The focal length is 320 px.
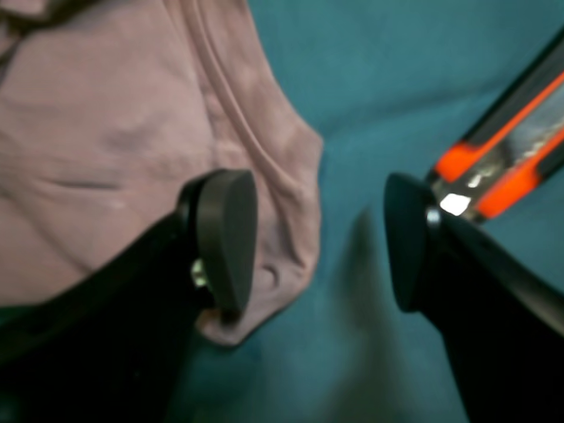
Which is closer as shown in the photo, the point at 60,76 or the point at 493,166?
the point at 493,166

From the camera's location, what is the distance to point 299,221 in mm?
133

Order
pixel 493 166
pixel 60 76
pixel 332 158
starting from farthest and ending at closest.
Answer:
pixel 60 76
pixel 332 158
pixel 493 166

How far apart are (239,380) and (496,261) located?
4.84 inches

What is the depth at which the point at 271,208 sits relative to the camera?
0.139 meters

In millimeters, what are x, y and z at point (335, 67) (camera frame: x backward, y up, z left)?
(-134, 61, -23)

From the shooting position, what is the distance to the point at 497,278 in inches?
2.25

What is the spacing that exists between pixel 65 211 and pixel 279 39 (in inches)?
4.46

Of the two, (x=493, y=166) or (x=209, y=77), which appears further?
(x=209, y=77)

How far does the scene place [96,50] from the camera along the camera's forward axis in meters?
0.158

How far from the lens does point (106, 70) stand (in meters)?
0.157

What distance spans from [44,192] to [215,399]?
0.113m

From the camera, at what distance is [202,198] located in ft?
0.283

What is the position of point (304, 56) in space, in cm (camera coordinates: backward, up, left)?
(-13.7, 6.6, -1.0)

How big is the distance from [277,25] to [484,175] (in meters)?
0.106

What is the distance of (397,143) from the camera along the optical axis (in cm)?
12.8

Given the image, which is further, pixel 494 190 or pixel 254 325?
pixel 254 325

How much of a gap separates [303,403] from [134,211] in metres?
0.108

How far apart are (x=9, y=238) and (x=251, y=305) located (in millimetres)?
104

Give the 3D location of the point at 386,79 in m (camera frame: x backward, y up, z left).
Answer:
(-0.129, 0.055, -0.043)

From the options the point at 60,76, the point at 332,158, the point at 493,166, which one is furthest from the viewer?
the point at 60,76

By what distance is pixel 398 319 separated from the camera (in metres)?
0.128

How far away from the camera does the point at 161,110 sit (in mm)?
141
